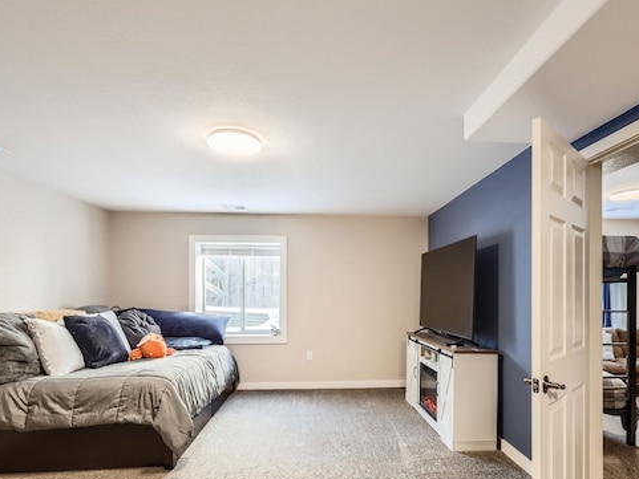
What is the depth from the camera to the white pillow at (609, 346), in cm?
456.6
